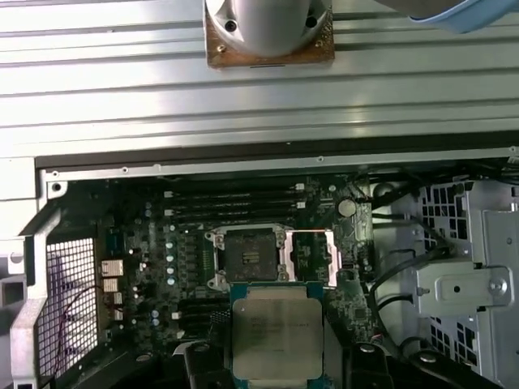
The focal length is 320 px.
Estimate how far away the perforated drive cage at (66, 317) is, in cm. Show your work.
Real size ≈ 11.0 cm
Endpoints: (63, 242), (69, 368)
Size in the image = √((69 - 63)² + (368 - 242)²) = 126 px
Distance = focal length × real size / size in the image = 320 × 11.0 / 126 = 27.9 cm
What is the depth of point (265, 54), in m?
0.384
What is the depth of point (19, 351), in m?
0.220
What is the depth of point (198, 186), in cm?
37.4
